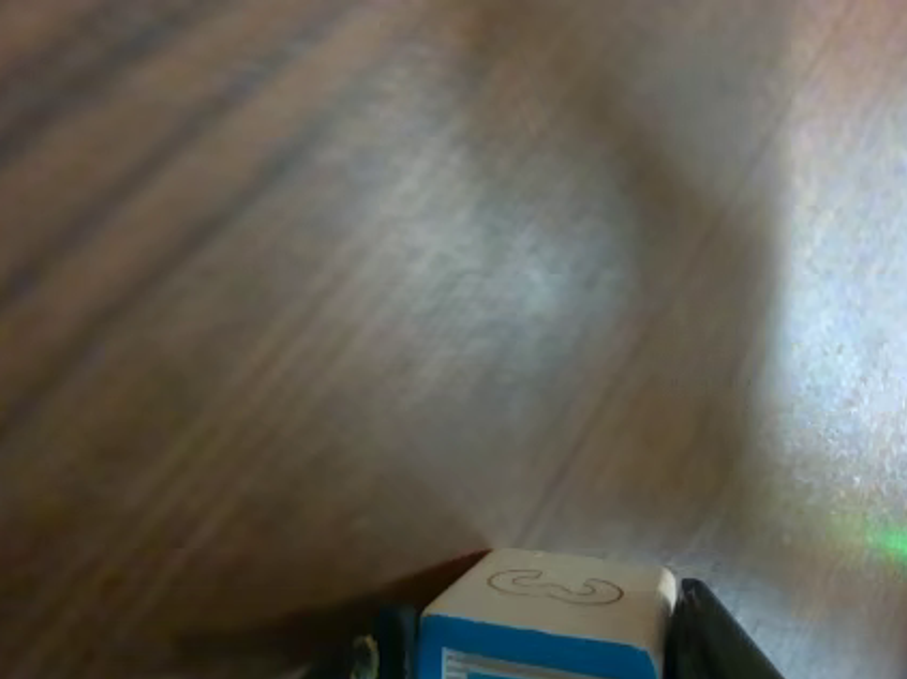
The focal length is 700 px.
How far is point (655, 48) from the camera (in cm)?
13.3
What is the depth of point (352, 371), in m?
0.098
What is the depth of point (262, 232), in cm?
8.9
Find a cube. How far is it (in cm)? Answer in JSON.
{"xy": [547, 628], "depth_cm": 7.9}
